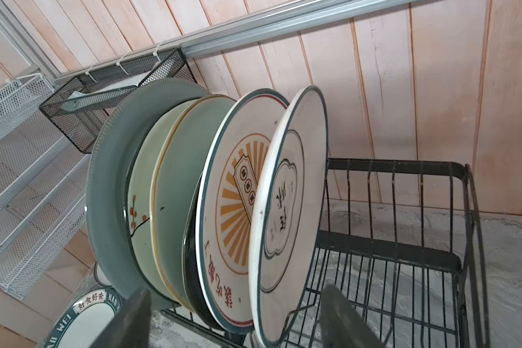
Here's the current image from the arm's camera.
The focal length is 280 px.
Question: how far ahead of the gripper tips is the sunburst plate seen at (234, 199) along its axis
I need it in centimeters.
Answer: Estimated 12.3 cm.

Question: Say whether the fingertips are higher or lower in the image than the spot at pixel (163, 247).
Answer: The fingertips are lower in the image.

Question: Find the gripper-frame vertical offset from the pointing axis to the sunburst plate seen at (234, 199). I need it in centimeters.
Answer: Shift 5.5 cm down.

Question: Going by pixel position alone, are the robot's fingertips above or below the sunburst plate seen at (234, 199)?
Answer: The robot's fingertips appear below the sunburst plate seen at (234, 199) in the image.

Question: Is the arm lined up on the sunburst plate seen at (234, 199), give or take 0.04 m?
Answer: No.

